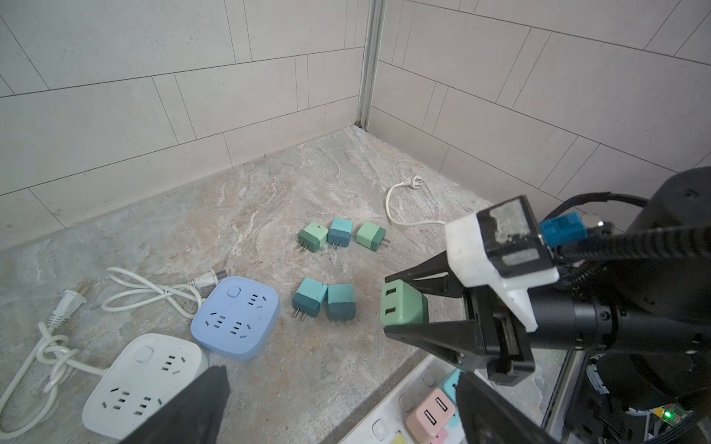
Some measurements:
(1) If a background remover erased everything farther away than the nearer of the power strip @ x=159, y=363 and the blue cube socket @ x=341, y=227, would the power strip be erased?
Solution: No
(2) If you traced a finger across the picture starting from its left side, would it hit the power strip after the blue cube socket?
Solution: No
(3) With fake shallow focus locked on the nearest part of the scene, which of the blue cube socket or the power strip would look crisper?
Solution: The power strip
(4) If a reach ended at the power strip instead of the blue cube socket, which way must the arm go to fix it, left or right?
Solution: Right
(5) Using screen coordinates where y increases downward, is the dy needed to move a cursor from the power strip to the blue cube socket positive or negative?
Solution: Negative
